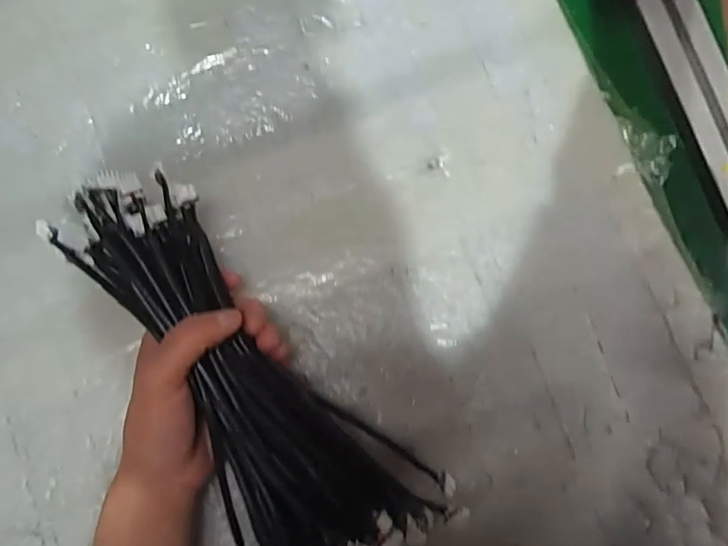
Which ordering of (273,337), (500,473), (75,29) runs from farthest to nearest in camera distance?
(75,29)
(500,473)
(273,337)

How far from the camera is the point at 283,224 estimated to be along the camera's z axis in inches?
13.35

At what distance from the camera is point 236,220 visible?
33.2cm

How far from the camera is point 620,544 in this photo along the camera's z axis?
12.53 inches

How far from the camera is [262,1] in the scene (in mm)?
369

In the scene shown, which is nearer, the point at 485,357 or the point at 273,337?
the point at 273,337

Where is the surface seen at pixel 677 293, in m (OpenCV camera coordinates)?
(0.202, 0.014, 0.348)

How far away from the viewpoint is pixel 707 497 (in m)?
0.33

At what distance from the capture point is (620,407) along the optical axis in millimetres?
334

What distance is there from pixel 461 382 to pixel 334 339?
8.7 cm

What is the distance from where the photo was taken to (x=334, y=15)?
1.206 ft

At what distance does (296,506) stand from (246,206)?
188mm

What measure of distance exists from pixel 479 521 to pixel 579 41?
329 millimetres

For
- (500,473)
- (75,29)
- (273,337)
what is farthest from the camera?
(75,29)

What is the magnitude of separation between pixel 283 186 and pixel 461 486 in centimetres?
22.7

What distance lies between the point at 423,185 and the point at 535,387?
0.495 feet

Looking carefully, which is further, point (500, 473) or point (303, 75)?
point (303, 75)

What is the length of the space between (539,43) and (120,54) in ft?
0.94

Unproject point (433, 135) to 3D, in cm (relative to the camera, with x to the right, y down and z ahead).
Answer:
(4.6, -9.1, 35.7)

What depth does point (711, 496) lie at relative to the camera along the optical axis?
331 mm

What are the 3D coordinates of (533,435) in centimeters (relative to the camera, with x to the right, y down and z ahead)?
(10.8, 10.4, 32.9)

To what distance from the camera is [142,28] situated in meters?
0.36

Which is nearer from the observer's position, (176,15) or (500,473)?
(500,473)
